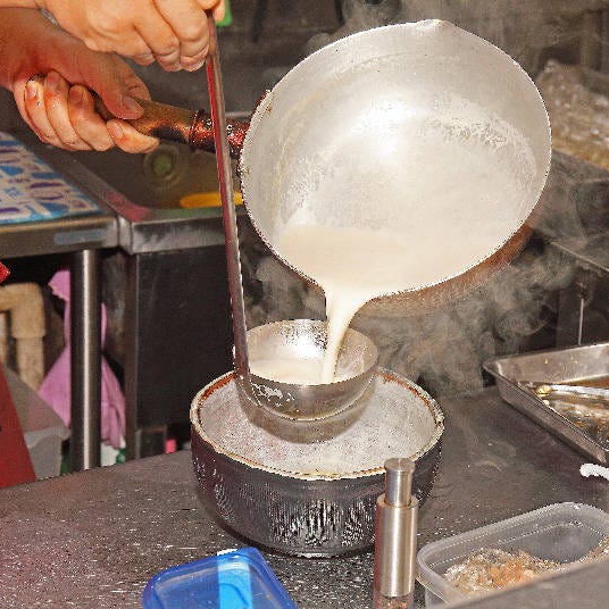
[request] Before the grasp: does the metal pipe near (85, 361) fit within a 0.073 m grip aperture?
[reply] yes
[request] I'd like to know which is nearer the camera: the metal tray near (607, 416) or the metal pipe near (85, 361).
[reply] the metal tray
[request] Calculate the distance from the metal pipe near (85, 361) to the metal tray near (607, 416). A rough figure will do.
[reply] about 0.7 m
